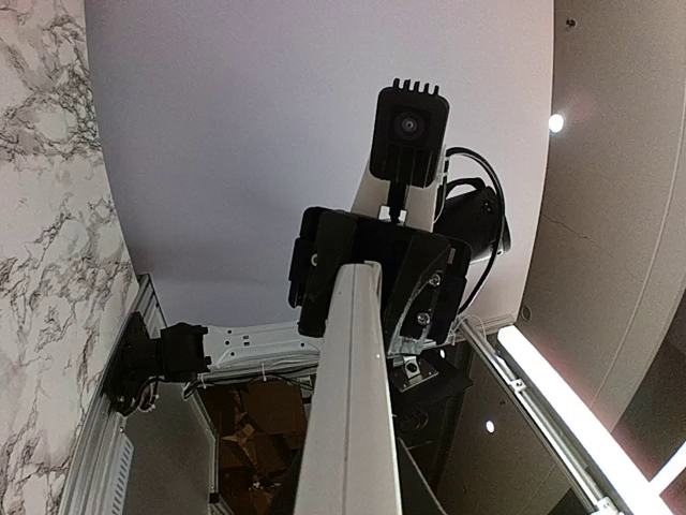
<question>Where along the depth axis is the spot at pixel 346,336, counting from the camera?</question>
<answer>~0.093m</answer>
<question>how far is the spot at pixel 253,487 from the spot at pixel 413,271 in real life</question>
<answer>~3.240m</answer>
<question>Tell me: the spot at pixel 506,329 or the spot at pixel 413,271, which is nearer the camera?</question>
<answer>the spot at pixel 413,271</answer>
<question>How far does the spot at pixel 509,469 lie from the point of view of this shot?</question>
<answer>~2.883m</answer>
